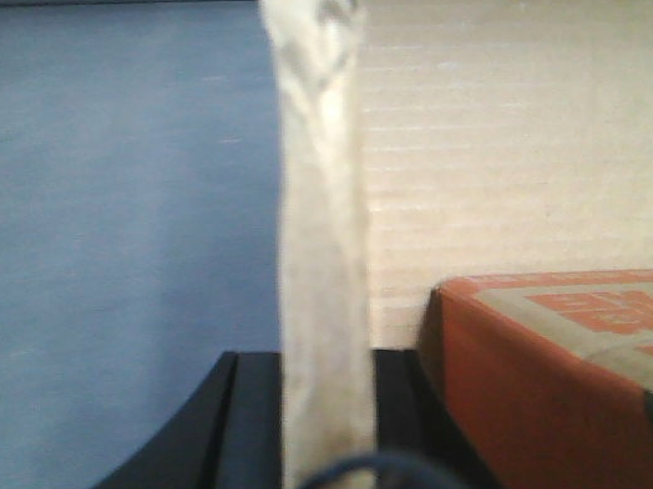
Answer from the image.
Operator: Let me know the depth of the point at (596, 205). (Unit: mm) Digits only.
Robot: 261
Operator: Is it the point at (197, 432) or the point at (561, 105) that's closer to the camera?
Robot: point at (197, 432)
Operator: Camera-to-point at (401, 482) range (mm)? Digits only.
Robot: 77
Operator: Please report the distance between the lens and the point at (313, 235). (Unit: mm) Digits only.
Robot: 75
